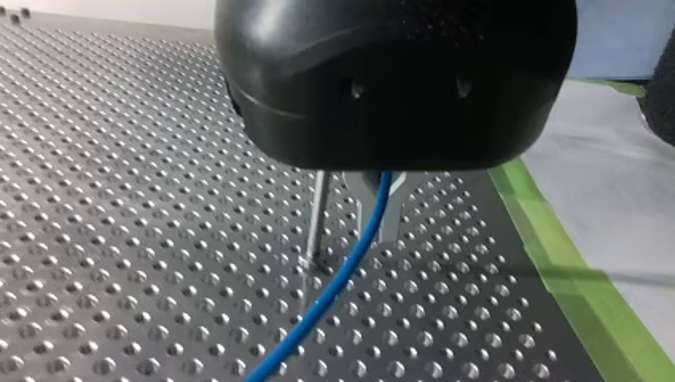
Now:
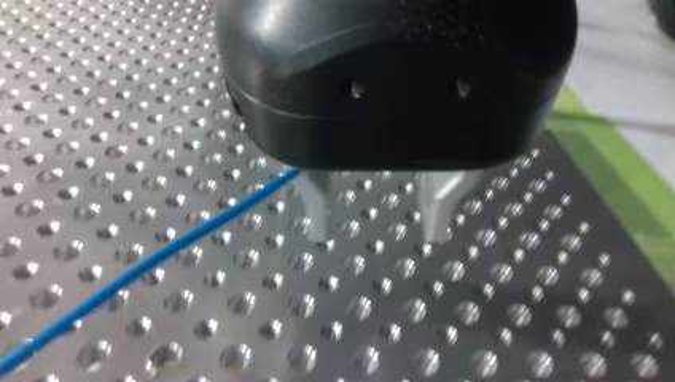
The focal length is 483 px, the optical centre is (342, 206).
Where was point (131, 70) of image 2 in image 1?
[159, 255]
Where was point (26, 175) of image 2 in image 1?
out of view
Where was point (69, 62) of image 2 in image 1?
[102, 250]
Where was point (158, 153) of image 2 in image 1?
[188, 365]
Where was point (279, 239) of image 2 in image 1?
out of view
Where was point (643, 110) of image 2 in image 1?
[641, 254]
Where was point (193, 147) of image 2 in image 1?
[220, 350]
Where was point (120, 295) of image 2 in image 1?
out of view
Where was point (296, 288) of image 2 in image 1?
out of view
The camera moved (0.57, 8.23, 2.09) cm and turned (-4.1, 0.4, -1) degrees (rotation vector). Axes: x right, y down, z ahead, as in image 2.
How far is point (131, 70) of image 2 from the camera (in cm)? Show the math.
Match in image 1: (159, 255)
Lens distortion: small
With the camera's turn undone = (159, 255) rotated by (4.1, -0.4, 1) degrees = (155, 217)
Disparity in y = 217 - 70 = 147 px
Pixels from centre = 217 - 206 = 11 px
Depth = (focal length * move down - pixels from centre * move ahead) / disparity = (483 * 8.23 - 11 * 2.09) / 147 = (3975.09 - 22.99) / 147 = 3952.1 / 147 = 26.9 cm
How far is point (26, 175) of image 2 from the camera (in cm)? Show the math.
Match in image 1: out of view, so can't triangulate
Depth ~ 19.3 cm
